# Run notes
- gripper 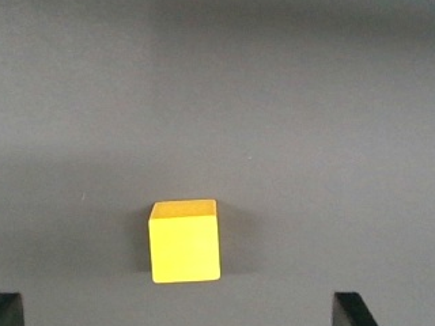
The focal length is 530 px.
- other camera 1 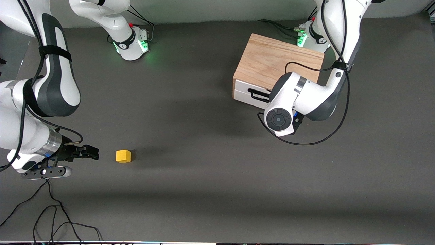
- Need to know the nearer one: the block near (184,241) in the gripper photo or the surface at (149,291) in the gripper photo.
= block near (184,241) in the gripper photo
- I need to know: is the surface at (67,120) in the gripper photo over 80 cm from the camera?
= No
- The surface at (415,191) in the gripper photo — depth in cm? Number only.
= 44
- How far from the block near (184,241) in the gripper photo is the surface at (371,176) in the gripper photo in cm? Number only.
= 16
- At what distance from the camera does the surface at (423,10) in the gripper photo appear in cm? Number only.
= 41
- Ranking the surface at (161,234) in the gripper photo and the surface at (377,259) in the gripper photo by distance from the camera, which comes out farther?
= surface at (377,259) in the gripper photo
